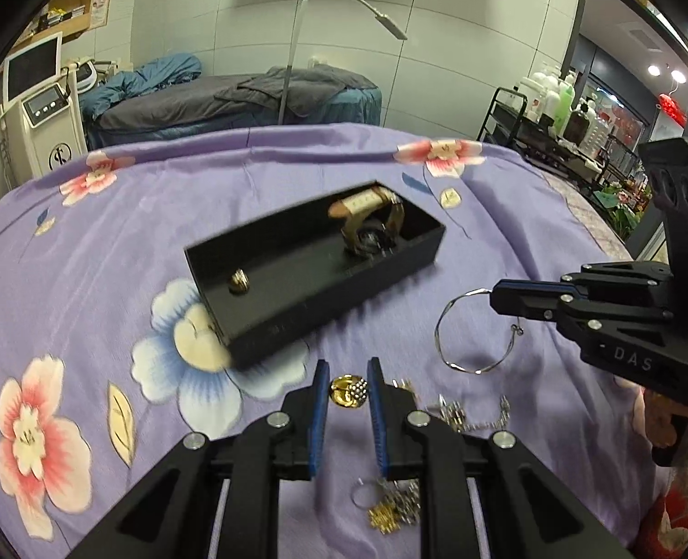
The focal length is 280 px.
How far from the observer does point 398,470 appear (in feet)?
0.205

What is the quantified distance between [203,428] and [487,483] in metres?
0.154

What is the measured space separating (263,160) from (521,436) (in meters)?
0.429

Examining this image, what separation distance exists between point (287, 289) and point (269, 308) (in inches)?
0.90

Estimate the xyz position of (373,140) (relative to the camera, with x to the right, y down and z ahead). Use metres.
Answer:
(0.048, -0.232, 0.423)

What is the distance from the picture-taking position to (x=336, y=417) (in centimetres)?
15.3

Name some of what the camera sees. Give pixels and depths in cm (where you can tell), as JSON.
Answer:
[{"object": "watch", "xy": [372, 224]}, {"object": "small ring", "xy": [239, 282]}, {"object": "gold ring", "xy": [347, 391]}, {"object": "black tray", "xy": [327, 301], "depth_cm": 18.2}, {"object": "thin silver bangle", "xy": [473, 333]}]

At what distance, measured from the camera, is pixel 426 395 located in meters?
0.165

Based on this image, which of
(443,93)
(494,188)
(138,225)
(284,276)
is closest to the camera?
(284,276)

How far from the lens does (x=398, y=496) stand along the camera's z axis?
0.119 metres

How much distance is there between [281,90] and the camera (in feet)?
2.184

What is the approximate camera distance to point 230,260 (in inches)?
8.62

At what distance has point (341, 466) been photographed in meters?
0.132

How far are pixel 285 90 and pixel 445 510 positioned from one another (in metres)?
0.877

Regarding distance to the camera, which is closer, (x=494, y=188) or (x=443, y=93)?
(x=494, y=188)

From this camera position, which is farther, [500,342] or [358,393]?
[500,342]

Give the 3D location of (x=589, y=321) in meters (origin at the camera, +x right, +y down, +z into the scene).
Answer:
(0.107, 0.016, 0.085)

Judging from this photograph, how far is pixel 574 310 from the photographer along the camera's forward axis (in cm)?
9.7
